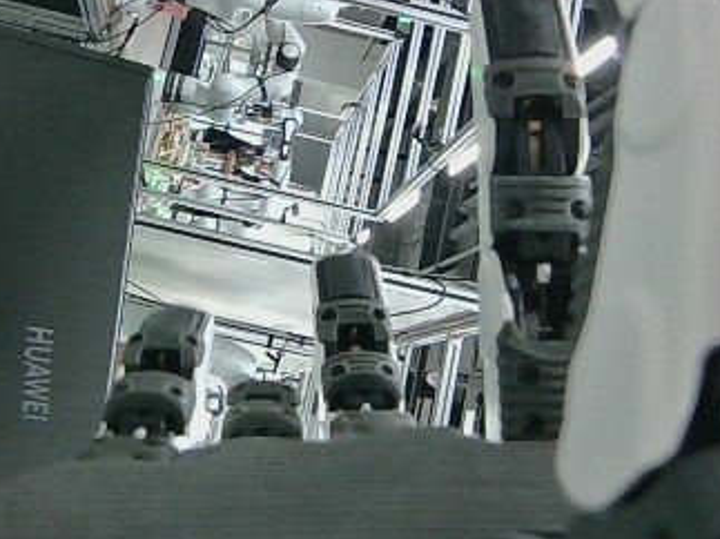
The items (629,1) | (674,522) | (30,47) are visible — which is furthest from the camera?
(30,47)

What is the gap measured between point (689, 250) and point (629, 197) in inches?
0.46

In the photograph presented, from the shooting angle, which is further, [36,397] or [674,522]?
[36,397]

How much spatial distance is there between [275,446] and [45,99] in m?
0.459

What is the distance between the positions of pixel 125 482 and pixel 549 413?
106 millimetres

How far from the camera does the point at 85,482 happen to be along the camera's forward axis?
12.3 centimetres

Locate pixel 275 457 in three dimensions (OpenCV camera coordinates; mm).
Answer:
(-11, 24, 133)

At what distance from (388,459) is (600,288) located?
35 millimetres

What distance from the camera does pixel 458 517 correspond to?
12.1 cm

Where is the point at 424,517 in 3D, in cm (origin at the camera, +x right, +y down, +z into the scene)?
(0.7, 2.8, 12.1)

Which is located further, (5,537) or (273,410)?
(273,410)

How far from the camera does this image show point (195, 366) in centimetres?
26.8

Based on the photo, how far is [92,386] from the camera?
0.714 meters

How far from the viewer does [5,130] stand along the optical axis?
0.567 m

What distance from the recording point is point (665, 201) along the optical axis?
0.114 meters

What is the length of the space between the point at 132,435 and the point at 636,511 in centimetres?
12.3

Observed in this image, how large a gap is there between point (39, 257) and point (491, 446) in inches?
21.29

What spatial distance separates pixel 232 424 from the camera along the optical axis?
211 mm

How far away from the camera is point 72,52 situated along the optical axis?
20.99 inches

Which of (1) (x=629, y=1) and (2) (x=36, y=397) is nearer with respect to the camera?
(1) (x=629, y=1)

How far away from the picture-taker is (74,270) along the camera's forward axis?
2.090 feet

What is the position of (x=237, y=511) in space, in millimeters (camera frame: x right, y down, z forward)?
(-14, 27, 120)

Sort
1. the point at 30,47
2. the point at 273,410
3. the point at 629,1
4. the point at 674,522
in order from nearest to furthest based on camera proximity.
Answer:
the point at 674,522, the point at 629,1, the point at 273,410, the point at 30,47
